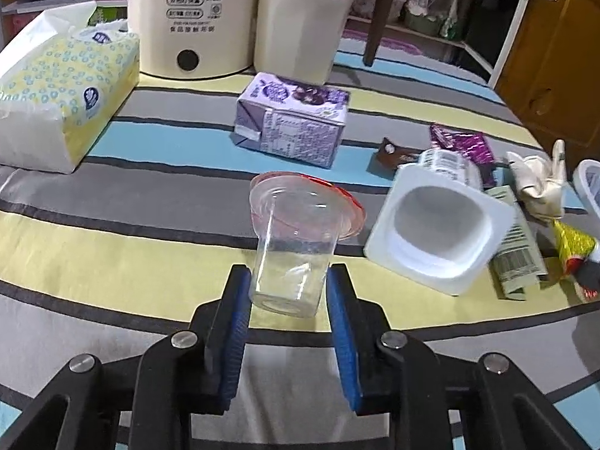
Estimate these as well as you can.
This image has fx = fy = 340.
Is the purple carton at x=283, y=118 too wide for fingers limited to a 0.09 metres opening? (Y/N) N.
I need the tissue pack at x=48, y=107 at the purple carton at x=283, y=118. Do I move it left or right in the picture? Right.
